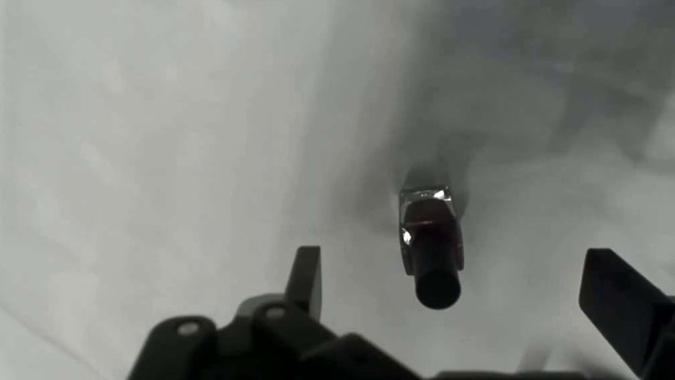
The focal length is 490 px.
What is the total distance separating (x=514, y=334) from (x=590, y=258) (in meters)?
0.137

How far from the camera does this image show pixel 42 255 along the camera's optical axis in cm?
29.0

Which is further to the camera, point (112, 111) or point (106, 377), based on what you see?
point (106, 377)

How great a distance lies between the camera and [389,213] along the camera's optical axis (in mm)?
259

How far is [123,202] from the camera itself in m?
0.274

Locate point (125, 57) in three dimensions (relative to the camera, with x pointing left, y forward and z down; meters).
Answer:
(0.104, 0.248, -0.065)

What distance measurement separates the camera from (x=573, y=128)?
0.232 meters

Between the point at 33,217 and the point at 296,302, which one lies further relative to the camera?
the point at 33,217

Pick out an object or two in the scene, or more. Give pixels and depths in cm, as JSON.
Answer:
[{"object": "dark bottle", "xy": [428, 213], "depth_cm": 22.0}]

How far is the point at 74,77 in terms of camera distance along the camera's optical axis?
254mm

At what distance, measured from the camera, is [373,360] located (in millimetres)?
91

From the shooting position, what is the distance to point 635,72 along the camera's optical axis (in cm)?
22.1

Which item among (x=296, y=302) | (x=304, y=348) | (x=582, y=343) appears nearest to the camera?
(x=304, y=348)

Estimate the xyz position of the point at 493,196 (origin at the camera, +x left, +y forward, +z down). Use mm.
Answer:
(-80, 248, 3)

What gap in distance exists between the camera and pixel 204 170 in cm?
26.2

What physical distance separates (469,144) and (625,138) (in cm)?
7.5

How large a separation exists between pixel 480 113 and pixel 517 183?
0.042 metres

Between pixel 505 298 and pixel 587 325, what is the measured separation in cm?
4.9
